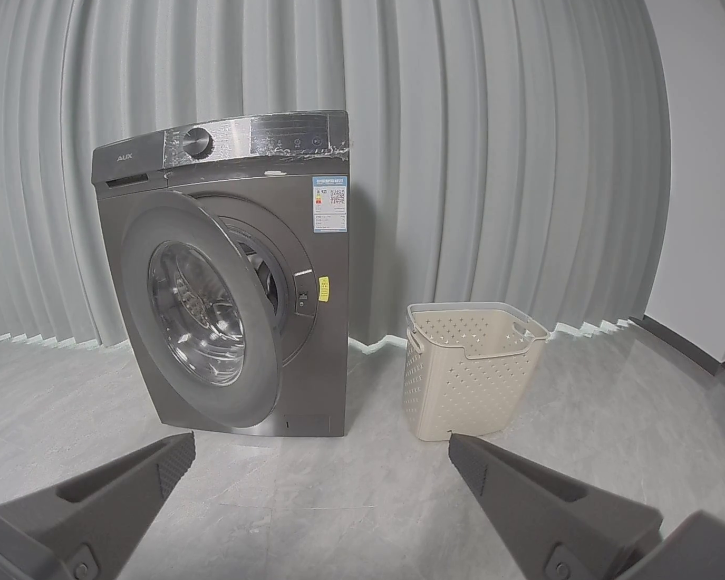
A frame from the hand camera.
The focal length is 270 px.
The estimated depth of the spot at pixel (x=398, y=115) from the camera is 39.5 inches.
The estimated depth of the spot at pixel (x=334, y=435) from the camera is 29.4 inches.
The estimated depth of the spot at pixel (x=412, y=294) from the camera is 49.3 inches.
The estimated depth of the spot at pixel (x=71, y=381) from the camera is 29.8 inches.
The estimated depth of the spot at pixel (x=484, y=418) from the camera is 29.9 inches.
The estimated depth of the spot at pixel (x=310, y=281) from the camera is 22.9 inches.
The spot at pixel (x=183, y=122) has a depth from the camera of 32.5 inches.
The spot at pixel (x=334, y=435) and the spot at pixel (x=183, y=122) sit about 49.7 inches from each other.
